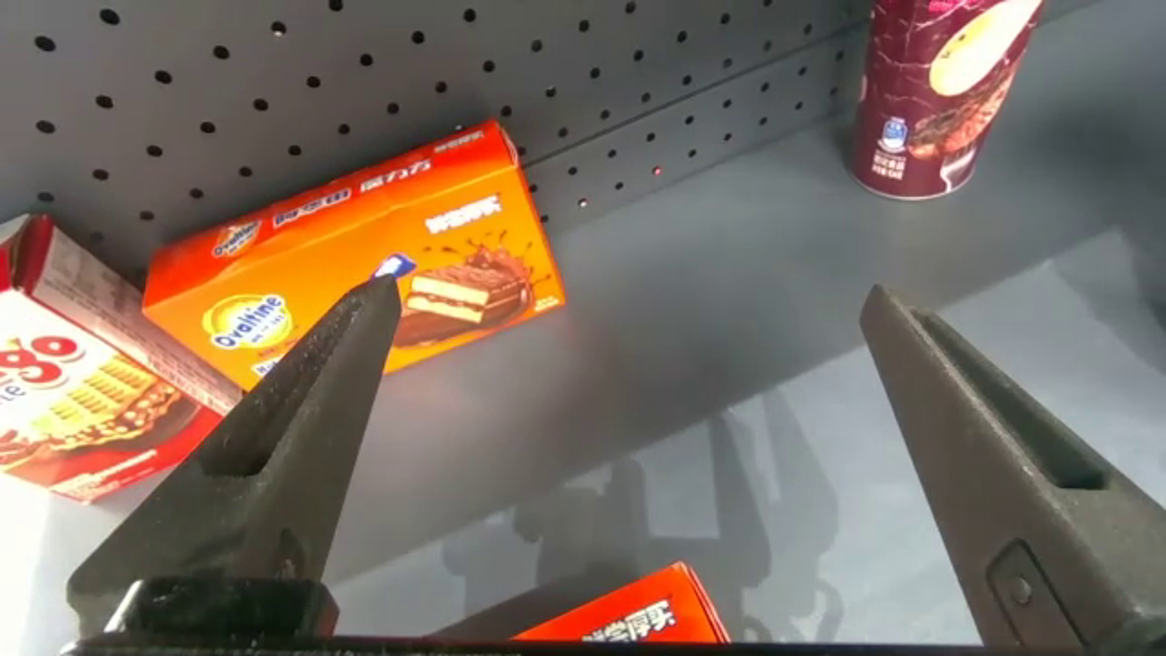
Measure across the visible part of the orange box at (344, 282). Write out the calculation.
Real size ≈ 17.4 cm
Endpoints: (184, 344), (534, 210)
Size in the image = √((534 - 184)² + (344 - 210)²) = 375 px
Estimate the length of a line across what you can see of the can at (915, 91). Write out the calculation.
Real size ≈ 6.7 cm
Endpoints: (861, 83), (1000, 104)
Size in the image = √((1000 - 861)² + (104 - 83)²) = 141 px
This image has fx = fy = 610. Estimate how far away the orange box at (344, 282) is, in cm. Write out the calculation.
Distance = focal length · real size / size in the image = 610 · 17.4 / 375 = 28.3 cm
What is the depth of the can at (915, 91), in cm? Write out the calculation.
Distance = focal length · real size / size in the image = 610 · 6.7 / 141 = 29.0 cm
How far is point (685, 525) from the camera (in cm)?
26.4
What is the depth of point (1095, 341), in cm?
28.0
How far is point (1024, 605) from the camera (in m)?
0.079
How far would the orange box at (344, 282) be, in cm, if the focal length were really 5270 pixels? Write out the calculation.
Distance = focal length · real size / size in the image = 5270 · 17.4 / 375 = 244.5 cm
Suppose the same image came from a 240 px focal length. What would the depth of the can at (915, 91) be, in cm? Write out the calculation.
Distance = focal length · real size / size in the image = 240 · 6.7 / 141 = 11.4 cm
